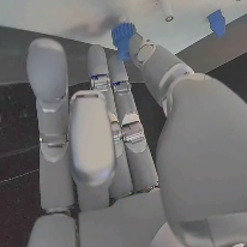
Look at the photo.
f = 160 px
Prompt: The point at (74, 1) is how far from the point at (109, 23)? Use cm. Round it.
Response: 4

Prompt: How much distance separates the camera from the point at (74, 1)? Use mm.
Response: 100

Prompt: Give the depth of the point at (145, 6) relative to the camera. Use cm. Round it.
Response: 13

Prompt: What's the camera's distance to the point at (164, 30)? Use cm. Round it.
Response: 17

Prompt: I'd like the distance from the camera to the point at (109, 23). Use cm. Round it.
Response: 14

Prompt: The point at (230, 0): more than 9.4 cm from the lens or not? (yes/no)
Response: yes

